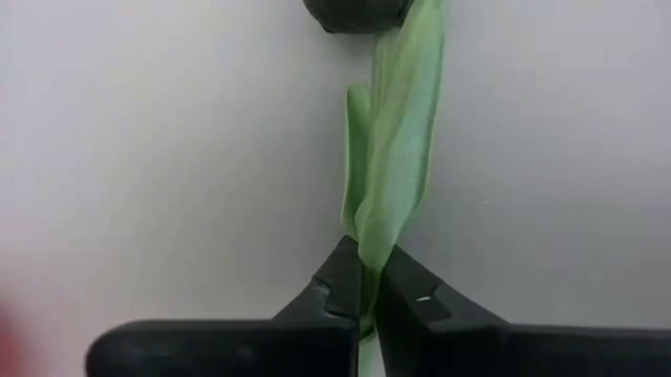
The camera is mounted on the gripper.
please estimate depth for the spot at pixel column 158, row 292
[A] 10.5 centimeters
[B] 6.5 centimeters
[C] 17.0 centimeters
A
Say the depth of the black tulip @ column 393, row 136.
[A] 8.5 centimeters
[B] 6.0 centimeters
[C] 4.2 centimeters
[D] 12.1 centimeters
A
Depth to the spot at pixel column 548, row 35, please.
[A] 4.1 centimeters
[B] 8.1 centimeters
B
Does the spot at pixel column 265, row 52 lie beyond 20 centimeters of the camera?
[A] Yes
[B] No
B
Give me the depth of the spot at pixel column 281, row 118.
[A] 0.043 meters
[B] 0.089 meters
B
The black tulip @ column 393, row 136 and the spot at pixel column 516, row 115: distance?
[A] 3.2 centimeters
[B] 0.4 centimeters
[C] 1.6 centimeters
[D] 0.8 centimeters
A
